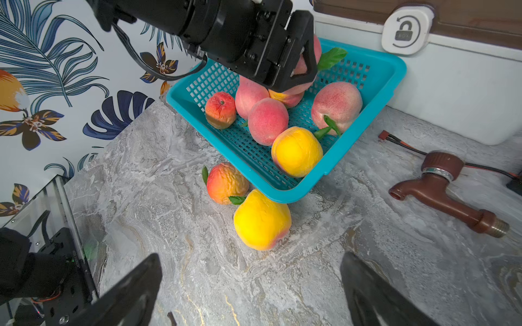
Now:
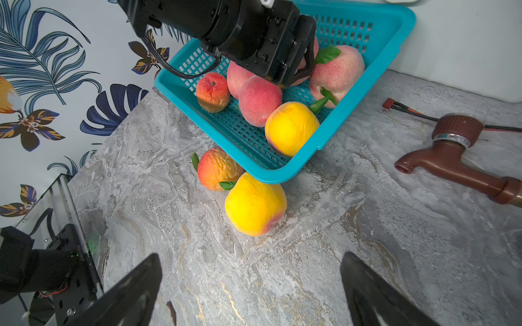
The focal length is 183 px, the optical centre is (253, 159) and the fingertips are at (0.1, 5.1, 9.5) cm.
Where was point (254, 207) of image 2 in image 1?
[263, 223]
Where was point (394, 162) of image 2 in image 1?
[389, 189]
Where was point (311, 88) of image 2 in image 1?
[314, 114]
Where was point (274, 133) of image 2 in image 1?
[281, 154]
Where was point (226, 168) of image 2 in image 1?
[235, 183]
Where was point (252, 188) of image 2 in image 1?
[262, 205]
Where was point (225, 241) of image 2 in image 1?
[229, 253]
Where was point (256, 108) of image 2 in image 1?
[264, 128]
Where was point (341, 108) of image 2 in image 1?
[345, 138]
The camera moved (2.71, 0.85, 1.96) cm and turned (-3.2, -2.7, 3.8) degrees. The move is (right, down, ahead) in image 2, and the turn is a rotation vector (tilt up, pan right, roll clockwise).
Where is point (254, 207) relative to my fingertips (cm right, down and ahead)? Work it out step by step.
Match in image 1: (263, 223)
Lens distortion: small
Corrected for the turn = (263, 223) rotated by (3.2, 2.7, -3.8) degrees = (275, 211)
Disparity in x = 275 − 254 = 21 px
Pixels from centre = 275 − 253 = 22 px
Depth = (focal length × move right − pixels from centre × move ahead) / disparity = (183 × 2.71 − 22 × 1.96) / 21 = (495.93 − 43.12) / 21 = 452.81 / 21 = 21.6 cm
Right of the camera ≈ 0.2 cm
Down from the camera ≈ 5.3 cm
From the fingertips = (right, down, depth) − fingertips = (0.2, 5.3, 21.6) − (0.1, 5.1, 9.5) = (0.1, 0.2, 12.1) cm
If I closed now, would that point be between the fingertips? no
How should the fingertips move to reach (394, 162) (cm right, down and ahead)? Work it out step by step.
Match in image 1: (389, 189)
Lens distortion: small
Corrected for the turn = (389, 189) rotated by (3.2, 2.7, -3.8) degrees = (403, 170)
Disparity in x = 403 − 394 = 9 px, too small to triangulate
Estimated depth ≈ 23.4 cm
Right of the camera ≈ 18.2 cm
Down from the camera ≈ 0.4 cm
From the fingertips = (right, down, depth) − fingertips = (18.2, 0.4, 23.4) − (0.1, 5.1, 9.5) = (18.1, -4.7, 13.9) cm
If I closed now, would that point be between the fingertips? no
